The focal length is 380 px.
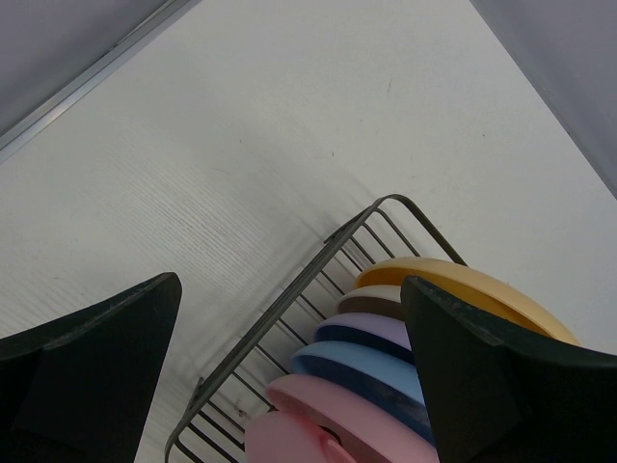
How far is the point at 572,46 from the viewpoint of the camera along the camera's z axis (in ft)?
1.63

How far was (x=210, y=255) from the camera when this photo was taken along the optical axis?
0.34 metres

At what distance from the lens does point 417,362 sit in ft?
0.43

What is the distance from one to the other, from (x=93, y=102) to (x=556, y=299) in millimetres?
589

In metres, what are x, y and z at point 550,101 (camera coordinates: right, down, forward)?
(0.358, -0.197, 0.541)

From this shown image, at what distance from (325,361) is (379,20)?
0.39 m

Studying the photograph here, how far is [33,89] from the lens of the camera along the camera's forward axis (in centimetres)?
31.5

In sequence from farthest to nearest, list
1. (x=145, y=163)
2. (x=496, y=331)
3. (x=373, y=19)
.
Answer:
(x=373, y=19), (x=145, y=163), (x=496, y=331)

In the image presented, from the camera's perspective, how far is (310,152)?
38.8cm

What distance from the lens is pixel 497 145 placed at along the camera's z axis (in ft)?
1.60

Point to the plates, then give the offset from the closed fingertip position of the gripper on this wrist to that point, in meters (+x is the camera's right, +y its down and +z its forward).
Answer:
(356, 371), offset (0.037, 0.065, 0.080)

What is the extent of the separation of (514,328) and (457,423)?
0.03m

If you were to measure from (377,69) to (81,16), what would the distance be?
294mm

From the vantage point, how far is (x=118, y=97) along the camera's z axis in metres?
0.33

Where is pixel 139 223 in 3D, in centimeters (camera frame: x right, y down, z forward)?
(-14.2, -1.2, 32.2)

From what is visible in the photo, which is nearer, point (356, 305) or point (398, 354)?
point (398, 354)

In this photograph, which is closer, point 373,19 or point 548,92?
point 373,19

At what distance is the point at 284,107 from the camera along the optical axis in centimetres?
38.2
